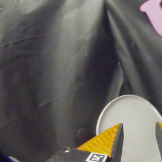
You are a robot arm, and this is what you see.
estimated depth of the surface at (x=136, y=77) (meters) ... 0.574
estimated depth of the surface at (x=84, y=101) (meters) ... 0.588
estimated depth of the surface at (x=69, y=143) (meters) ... 0.547
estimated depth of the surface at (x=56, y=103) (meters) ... 0.563
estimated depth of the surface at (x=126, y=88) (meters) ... 0.631
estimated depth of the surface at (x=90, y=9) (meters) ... 0.610
